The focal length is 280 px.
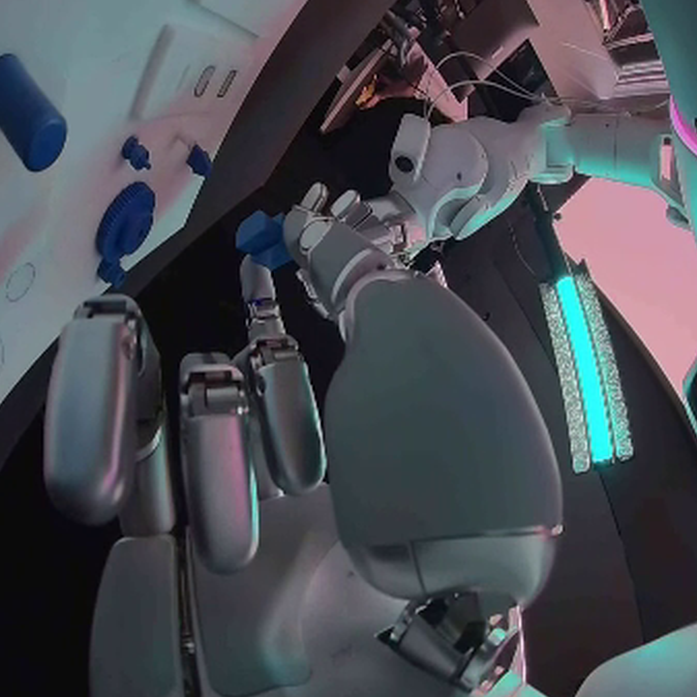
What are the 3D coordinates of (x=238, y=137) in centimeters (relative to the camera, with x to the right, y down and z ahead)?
(-14.7, -23.0, 31.5)

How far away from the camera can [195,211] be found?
1.160 feet

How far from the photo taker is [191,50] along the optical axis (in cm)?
11.3

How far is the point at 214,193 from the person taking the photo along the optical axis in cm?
37.6

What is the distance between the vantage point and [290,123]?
501 millimetres

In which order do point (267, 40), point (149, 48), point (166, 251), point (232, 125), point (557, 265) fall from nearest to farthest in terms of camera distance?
point (149, 48) → point (267, 40) → point (232, 125) → point (166, 251) → point (557, 265)

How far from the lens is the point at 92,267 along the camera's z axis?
16.5 centimetres

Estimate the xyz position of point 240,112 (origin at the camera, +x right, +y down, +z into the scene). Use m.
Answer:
(-0.124, -0.222, 0.264)

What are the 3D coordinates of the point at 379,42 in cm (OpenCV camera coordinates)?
(19.7, -133.8, 115.7)

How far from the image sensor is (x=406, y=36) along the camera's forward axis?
0.927 metres

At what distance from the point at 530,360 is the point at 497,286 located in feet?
2.225

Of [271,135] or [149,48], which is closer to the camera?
[149,48]

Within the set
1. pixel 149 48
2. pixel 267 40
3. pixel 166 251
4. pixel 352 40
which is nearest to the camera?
pixel 149 48

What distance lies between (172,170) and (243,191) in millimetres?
383

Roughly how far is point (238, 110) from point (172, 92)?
157 millimetres

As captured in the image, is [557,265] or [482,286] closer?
[557,265]

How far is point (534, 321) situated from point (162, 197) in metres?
2.119

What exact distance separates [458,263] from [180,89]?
2860mm

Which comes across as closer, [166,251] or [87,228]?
[87,228]

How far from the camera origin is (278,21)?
17.5 centimetres

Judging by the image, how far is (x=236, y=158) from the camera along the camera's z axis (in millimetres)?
367

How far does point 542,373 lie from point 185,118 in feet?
6.469

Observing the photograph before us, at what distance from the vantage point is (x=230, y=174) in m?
0.393
